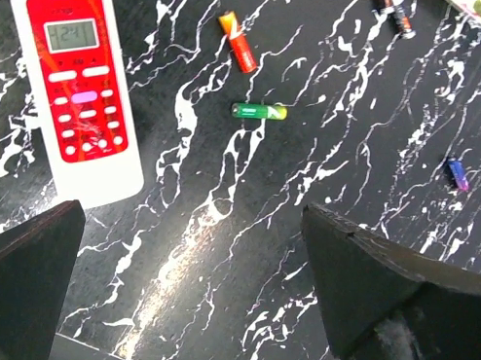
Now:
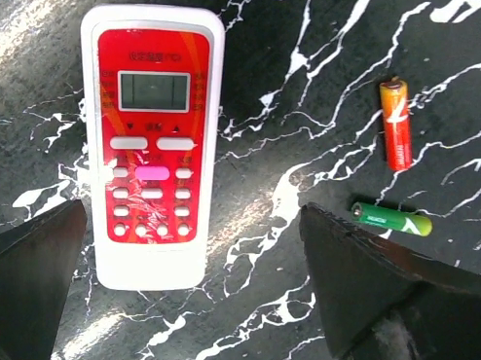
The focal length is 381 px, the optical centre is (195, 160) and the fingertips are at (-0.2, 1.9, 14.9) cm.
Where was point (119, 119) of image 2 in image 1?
[52, 59]
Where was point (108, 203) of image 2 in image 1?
[57, 130]
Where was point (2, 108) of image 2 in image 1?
out of view
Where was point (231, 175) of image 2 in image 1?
[141, 100]
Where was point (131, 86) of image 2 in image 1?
[55, 33]
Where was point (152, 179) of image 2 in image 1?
[85, 101]
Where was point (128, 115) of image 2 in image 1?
[57, 55]
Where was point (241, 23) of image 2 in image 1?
out of view
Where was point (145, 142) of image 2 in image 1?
[74, 74]
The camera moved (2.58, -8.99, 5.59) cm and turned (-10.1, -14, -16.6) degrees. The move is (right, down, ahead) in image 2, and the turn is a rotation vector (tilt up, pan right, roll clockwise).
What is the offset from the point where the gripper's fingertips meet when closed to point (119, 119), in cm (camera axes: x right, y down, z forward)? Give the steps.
Match in image 1: (52, 59)
Lens distortion: small
With the camera's turn undone = (52, 59) rotated by (10.1, 14, 16.6) degrees = (188, -34)
Parallax in y = -34 - 119 = -153 px
Pixels from centre = -34 - 160 = -194 px
Depth = (focal length * move down - pixels from centre * move ahead) / parallax = (381 * (-8.99) - (-194) * 5.59) / (-153) = (-3425.19 - (-1084.46)) / (-153) = -2340.73 / (-153) = 15.3 cm
Right of the camera = (x - centre x) * depth / focal length = (119 - 195) * 15.3 / 381 = -3.1 cm
Down from the camera = (y - centre y) * depth / focal length = (119 - 160) * 15.3 / 381 = -1.6 cm
Offset = (right, down, depth) - fingertips = (-3.1, -1.6, 15.3) - (-0.2, 1.9, 14.9) = (-2.9, -3.5, 0.4) cm
Between the fingers? no
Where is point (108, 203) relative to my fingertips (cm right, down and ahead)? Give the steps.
Match in image 1: (57, 130)
Lens distortion: small
With the camera's turn undone = (57, 130) rotated by (10.1, 14, 16.6) degrees = (175, 40)
Parallax in y = 40 - 203 = -163 px
Pixels from centre = 40 - 160 = -120 px
Depth = (focal length * move down - pixels from centre * move ahead) / parallax = (381 * (-8.99) - (-120) * 5.59) / (-163) = (-3425.19 - (-670.8)) / (-163) = -2754.39 / (-163) = 16.9 cm
Right of the camera = (x - centre x) * depth / focal length = (108 - 195) * 16.9 / 381 = -3.9 cm
Down from the camera = (y - centre y) * depth / focal length = (203 - 160) * 16.9 / 381 = 1.9 cm
Offset = (right, down, depth) - fingertips = (-3.9, 1.9, 16.9) - (-0.2, 1.9, 14.9) = (-3.7, 0.0, 2.0) cm
Between the fingers? maybe
